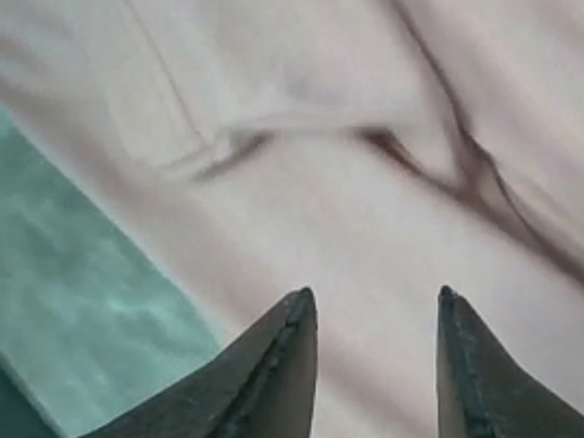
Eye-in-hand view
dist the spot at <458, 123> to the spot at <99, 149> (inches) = 6.1
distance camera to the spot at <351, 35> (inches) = 7.9
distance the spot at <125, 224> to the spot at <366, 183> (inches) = 4.8
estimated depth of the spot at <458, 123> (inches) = 7.5
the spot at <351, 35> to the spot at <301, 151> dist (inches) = 1.5
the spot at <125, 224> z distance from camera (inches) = 12.1
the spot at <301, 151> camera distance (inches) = 9.0
